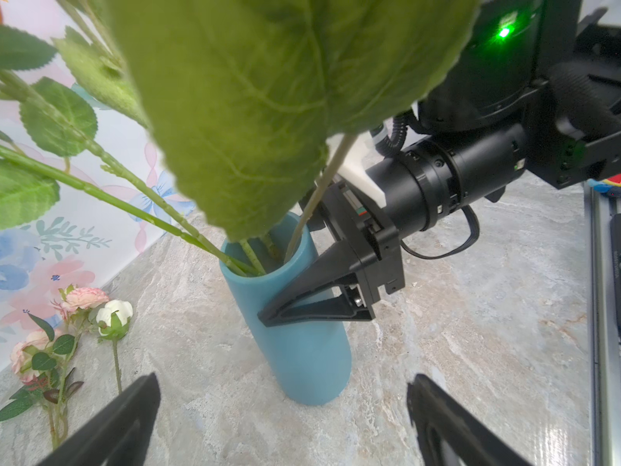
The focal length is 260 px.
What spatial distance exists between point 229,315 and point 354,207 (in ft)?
1.031

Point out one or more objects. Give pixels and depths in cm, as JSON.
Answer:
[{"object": "blue vase", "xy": [299, 343], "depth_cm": 21.9}]

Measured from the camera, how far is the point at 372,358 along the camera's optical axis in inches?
13.32

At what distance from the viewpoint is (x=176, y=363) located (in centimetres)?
36.1

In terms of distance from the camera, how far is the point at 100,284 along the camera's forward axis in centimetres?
50.5

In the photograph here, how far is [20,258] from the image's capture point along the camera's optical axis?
1.297 ft

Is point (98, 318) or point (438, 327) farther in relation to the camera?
point (98, 318)

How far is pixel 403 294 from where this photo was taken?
39.6 centimetres

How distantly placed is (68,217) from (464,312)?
67.5 cm

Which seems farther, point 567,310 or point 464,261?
point 464,261

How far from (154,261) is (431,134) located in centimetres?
54.3

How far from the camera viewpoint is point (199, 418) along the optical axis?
1.009ft

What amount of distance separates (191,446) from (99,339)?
0.254 m

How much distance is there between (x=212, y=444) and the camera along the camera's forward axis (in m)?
0.288

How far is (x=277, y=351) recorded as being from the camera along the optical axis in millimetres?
224

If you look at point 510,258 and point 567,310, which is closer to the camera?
point 567,310

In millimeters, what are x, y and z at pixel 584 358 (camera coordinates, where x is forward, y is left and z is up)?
(317, -297, -128)

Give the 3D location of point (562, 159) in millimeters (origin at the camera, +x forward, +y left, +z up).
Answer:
(178, -153, 42)
